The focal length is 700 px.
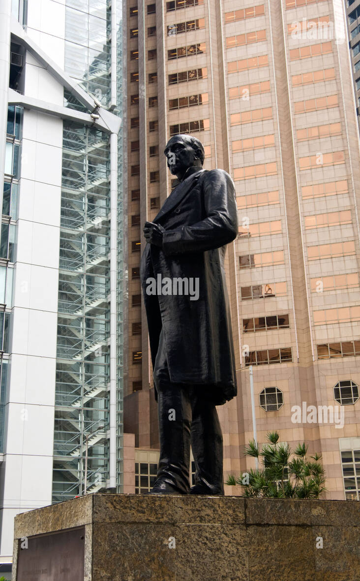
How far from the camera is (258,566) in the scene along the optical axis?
558 cm

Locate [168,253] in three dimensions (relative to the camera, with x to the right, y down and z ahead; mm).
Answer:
(-109, -364, 6876)

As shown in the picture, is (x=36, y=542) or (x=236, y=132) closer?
(x=36, y=542)

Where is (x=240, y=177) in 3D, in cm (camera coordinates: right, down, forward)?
(606, -1121, 7022)

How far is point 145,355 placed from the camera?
72119 mm

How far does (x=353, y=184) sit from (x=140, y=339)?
89.6 ft

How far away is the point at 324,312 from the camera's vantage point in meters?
65.0

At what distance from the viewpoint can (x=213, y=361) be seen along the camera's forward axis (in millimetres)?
6714

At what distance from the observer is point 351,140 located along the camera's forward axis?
227 feet

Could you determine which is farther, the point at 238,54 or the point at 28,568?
the point at 238,54

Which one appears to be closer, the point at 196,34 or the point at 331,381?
the point at 331,381

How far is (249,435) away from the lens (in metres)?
62.8

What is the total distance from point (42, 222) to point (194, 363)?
43.1m

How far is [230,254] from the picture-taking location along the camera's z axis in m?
68.5

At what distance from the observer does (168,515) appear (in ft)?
18.0

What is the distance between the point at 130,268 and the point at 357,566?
2892 inches

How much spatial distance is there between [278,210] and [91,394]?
2982 centimetres

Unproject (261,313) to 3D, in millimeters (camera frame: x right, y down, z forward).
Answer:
(7736, 2165, 66110)

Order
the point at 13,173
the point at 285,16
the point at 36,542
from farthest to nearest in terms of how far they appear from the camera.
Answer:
the point at 285,16 > the point at 13,173 > the point at 36,542

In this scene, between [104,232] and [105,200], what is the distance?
2.66 metres

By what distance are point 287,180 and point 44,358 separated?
115ft

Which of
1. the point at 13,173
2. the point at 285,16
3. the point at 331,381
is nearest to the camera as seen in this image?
the point at 13,173

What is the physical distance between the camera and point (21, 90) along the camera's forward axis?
5169 centimetres
